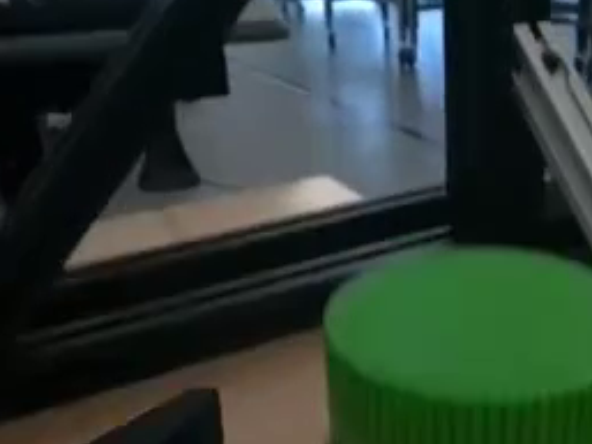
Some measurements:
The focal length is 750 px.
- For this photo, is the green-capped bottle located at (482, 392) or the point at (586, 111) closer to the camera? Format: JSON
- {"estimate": "green-capped bottle located at (482, 392)"}
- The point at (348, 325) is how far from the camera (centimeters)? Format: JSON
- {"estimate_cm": 9.6}
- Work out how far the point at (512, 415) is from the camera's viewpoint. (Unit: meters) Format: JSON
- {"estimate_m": 0.078}
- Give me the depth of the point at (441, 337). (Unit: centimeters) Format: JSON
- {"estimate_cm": 9.1}
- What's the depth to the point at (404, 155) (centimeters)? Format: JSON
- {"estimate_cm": 301.8}
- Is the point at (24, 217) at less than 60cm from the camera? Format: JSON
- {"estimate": true}
